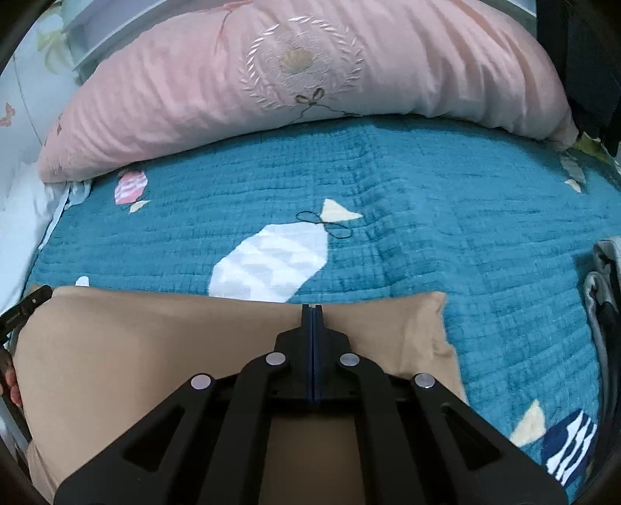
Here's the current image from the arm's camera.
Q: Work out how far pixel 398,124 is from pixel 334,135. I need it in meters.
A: 0.088
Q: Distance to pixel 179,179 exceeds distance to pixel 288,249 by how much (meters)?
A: 0.082
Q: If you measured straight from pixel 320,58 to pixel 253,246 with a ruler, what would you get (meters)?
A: 0.195
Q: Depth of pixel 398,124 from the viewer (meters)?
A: 0.261
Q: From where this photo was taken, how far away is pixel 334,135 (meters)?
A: 0.262
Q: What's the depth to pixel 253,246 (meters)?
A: 0.185
